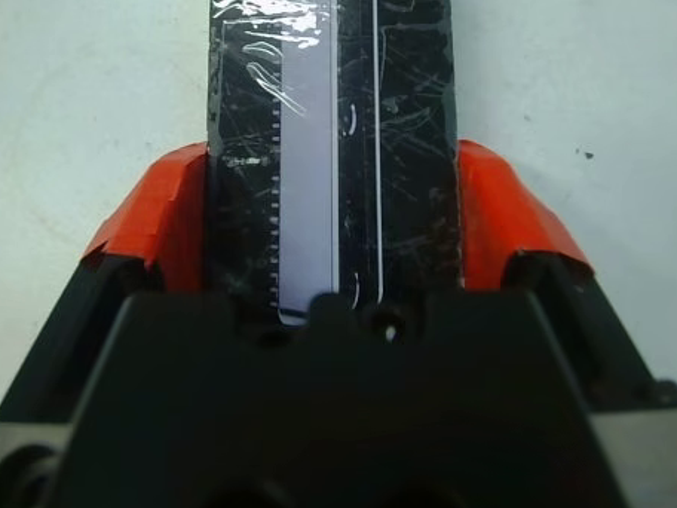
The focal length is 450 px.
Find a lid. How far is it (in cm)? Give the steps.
Location: (328, 91)
Opposite edges: (210, 107), (451, 97)
Apparent size = sqrt((451 - 210)^2 + (107 - 97)^2) = 241 px
Actual size: about 5.7 cm
Distance = focal length * actual size / apparent size = 450 * 5.7 / 241 = 10.6 cm
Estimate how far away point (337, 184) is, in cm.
10.0
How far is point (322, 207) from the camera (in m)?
0.100
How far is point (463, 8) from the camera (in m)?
0.123
